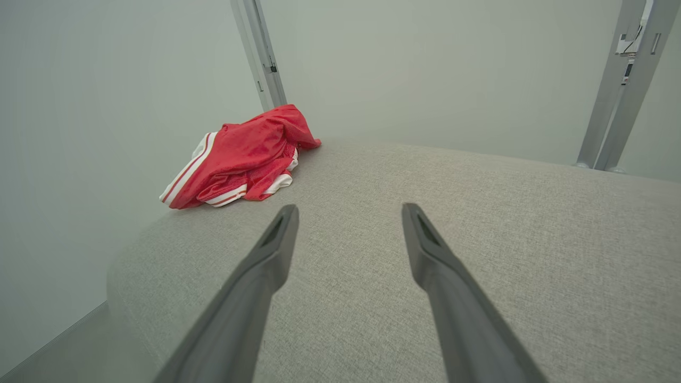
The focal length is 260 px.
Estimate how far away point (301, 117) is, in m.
0.496
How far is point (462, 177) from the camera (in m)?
0.364
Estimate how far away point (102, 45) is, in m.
0.575
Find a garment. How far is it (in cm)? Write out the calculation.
Location: (242, 164)
Edge pixels: (167, 186), (314, 139)
Span in pixels = sqrt((314 - 167)**2 + (186 - 139)**2) = 154 px
Actual span ~ 26.1 cm
Distance = focal length * actual span / span in pixels = 260 * 26.1 / 154 = 44.1 cm
